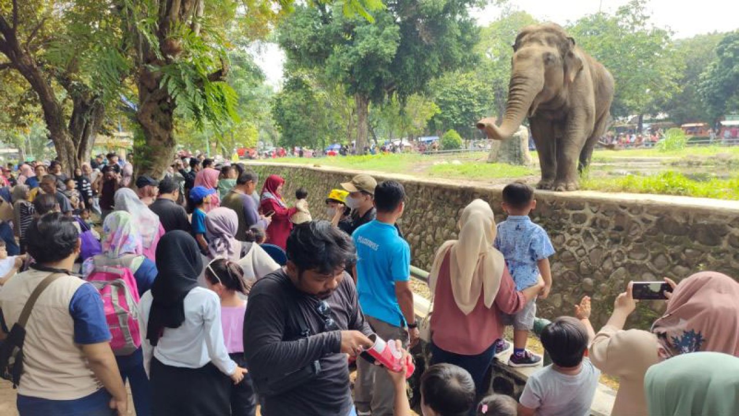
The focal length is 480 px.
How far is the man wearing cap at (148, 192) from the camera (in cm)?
503.9
